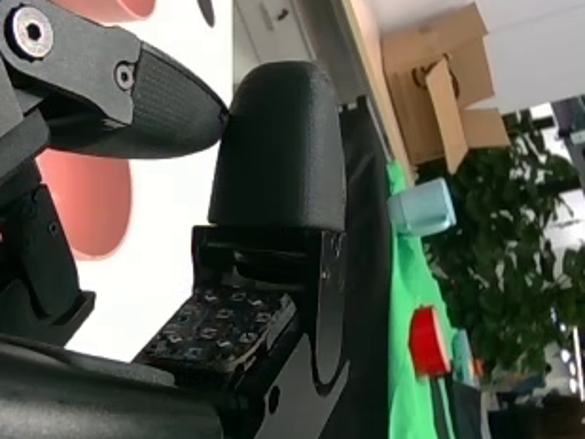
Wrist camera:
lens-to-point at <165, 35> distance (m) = 0.70
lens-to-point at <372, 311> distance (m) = 1.04
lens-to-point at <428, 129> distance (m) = 2.30
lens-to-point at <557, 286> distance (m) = 3.76
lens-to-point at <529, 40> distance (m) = 2.40
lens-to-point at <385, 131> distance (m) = 2.19
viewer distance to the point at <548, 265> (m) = 3.83
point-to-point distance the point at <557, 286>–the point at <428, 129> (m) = 1.81
